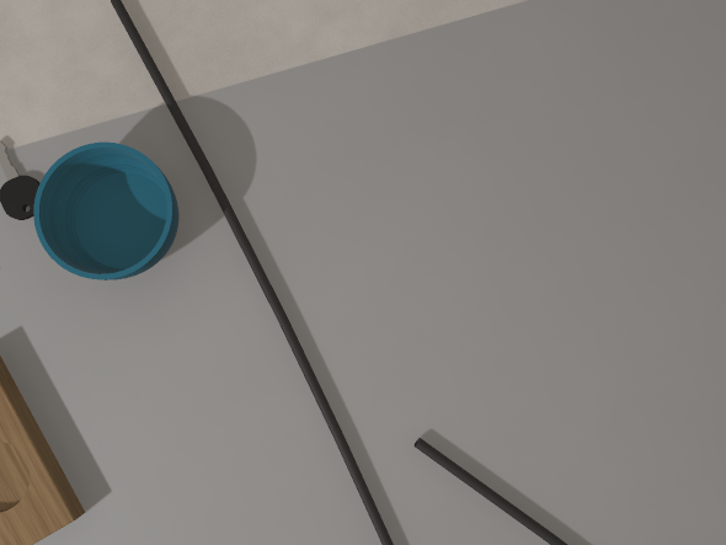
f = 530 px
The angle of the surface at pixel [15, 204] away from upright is 90 degrees.
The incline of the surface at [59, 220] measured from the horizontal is 76 degrees.
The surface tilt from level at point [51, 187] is 85 degrees.
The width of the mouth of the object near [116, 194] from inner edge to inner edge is 6.0 centimeters.
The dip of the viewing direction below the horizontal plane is 84 degrees.
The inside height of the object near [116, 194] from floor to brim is 2.4 centimeters.
